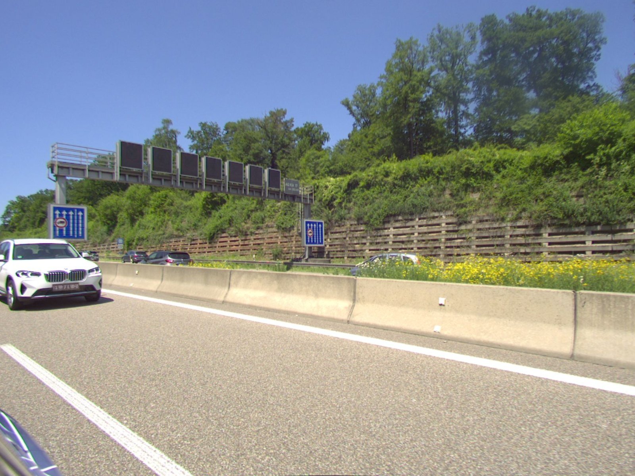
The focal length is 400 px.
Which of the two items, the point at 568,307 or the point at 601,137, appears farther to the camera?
the point at 601,137

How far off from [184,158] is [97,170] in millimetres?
5393

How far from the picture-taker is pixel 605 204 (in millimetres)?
23342

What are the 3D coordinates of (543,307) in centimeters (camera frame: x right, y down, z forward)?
(298, 89, 513)

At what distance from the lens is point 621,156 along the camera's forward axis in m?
23.6

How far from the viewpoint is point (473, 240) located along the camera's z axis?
28.7 meters

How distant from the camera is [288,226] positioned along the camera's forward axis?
42.5 meters

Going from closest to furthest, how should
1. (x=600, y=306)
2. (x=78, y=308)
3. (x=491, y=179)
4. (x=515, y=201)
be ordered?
1. (x=600, y=306)
2. (x=78, y=308)
3. (x=515, y=201)
4. (x=491, y=179)

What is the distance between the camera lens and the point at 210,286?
1039cm

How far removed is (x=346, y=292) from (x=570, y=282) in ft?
11.8

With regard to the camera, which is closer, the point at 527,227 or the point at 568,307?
the point at 568,307

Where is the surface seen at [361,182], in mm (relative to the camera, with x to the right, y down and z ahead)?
(4183, -5095, 37314)

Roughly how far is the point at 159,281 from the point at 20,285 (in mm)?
3344

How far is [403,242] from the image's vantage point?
3302 cm

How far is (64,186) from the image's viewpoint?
22.3 metres

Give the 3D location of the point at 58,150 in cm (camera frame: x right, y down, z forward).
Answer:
(-1418, -469, 2218)

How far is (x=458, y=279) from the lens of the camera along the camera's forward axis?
6.37m

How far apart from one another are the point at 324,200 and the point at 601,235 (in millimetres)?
22891

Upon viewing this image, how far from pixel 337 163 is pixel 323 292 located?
2471 inches

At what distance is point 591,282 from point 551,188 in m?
23.6

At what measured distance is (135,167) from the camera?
81.7 ft

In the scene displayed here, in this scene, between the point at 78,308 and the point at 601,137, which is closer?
the point at 78,308

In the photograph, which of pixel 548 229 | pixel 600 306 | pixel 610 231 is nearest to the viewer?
pixel 600 306
